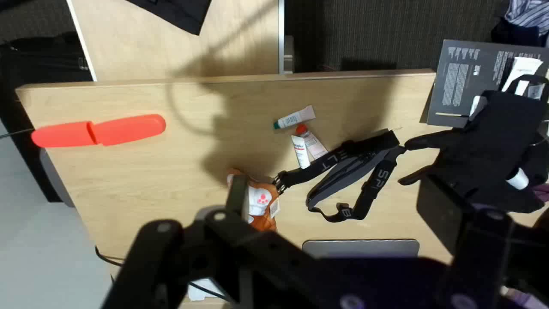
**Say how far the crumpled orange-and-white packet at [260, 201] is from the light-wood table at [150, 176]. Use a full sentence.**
The straight-line distance between the crumpled orange-and-white packet at [260, 201] and the light-wood table at [150, 176] is 22.2 cm.

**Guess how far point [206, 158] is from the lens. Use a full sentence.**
The camera sees point [206, 158] at a depth of 56.7 cm.

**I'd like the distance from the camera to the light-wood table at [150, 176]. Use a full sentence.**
Seen from the camera, the light-wood table at [150, 176] lies at a depth of 59.4 cm.

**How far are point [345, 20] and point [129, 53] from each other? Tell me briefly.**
Straight-line distance, point [345, 20] to point [129, 53]: 84.8 cm.

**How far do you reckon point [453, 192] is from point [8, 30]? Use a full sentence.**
Going straight from point [453, 192] to point [8, 30] covers 161.2 cm.

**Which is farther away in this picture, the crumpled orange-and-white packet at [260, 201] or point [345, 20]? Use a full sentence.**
Of the pair the crumpled orange-and-white packet at [260, 201] and point [345, 20], the one farther out is point [345, 20].

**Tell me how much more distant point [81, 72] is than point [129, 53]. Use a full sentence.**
Along the viewing axis, point [81, 72] lies beyond point [129, 53] by 50.3 cm.

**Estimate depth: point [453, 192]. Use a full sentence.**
The depth at point [453, 192] is 13.6 cm.

